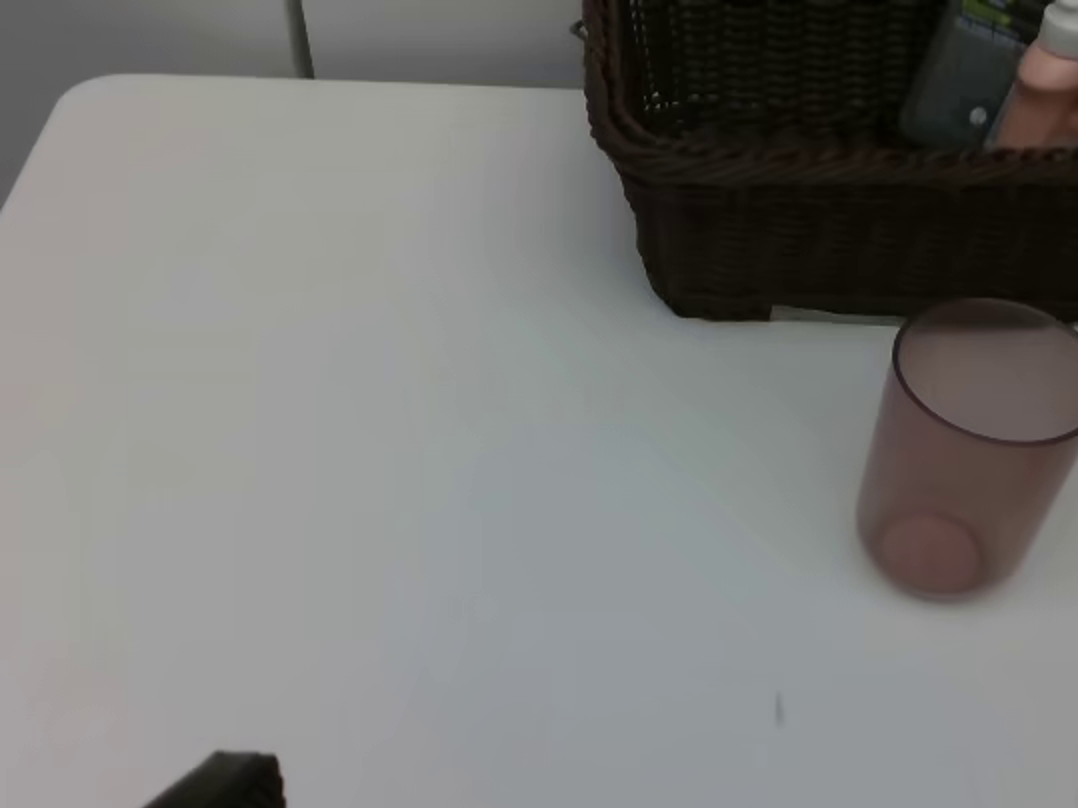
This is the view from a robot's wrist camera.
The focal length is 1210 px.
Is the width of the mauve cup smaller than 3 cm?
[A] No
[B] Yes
[A]

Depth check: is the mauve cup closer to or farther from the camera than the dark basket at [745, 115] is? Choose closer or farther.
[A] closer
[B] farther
[A]

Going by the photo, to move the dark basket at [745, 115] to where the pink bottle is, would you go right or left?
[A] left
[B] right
[B]

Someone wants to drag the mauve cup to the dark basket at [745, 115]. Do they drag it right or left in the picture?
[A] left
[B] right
[A]

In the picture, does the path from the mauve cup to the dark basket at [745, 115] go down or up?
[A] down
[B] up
[B]

